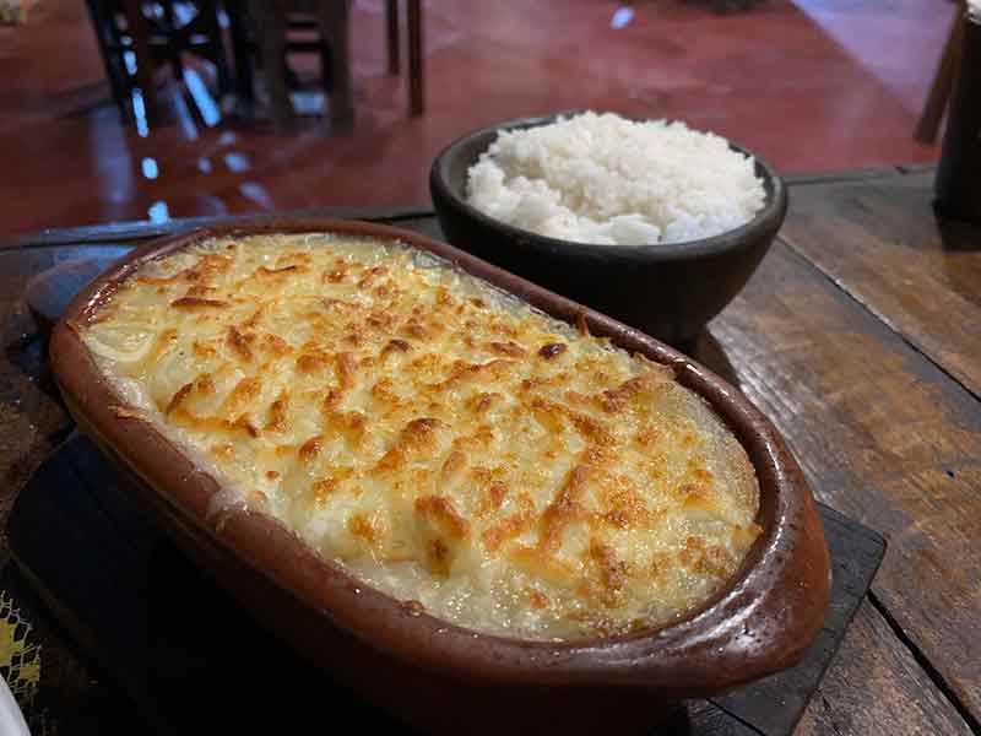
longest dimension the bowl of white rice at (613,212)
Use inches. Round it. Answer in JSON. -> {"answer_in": 5}
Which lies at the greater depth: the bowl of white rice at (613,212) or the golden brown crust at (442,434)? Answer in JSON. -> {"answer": "bowl of white rice"}
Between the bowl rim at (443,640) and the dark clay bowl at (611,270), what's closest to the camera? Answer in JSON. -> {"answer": "bowl rim"}
